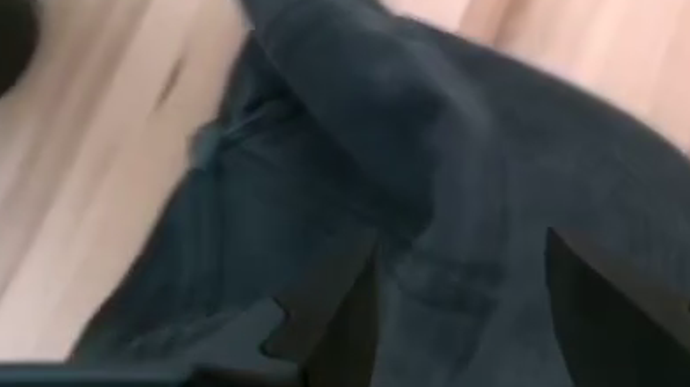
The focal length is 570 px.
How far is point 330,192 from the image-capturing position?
8.21 inches

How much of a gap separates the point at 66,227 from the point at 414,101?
148 millimetres

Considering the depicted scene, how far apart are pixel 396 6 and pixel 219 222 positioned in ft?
0.345

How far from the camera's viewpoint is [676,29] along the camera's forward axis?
19.3 centimetres

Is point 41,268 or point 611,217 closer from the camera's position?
point 611,217

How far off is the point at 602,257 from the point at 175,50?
19.4cm

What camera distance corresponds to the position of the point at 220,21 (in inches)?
9.04

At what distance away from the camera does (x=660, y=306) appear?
6.8 centimetres

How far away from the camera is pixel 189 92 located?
230 millimetres

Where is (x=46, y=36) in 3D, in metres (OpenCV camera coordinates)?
(-0.121, -0.065, 0.245)

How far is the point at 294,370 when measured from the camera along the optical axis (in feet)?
0.197

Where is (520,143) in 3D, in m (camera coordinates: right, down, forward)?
(0.061, -0.017, 0.191)

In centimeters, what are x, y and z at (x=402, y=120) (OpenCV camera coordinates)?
(1.9, -2.4, 18.4)

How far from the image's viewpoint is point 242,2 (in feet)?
0.650

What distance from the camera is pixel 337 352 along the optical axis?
7.4 cm

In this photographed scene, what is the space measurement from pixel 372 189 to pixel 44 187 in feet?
0.436

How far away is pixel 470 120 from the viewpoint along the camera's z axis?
0.595 ft

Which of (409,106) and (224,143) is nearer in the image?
(409,106)

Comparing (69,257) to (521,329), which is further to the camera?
(69,257)

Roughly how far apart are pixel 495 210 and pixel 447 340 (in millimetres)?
46

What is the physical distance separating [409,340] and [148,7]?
0.544 feet
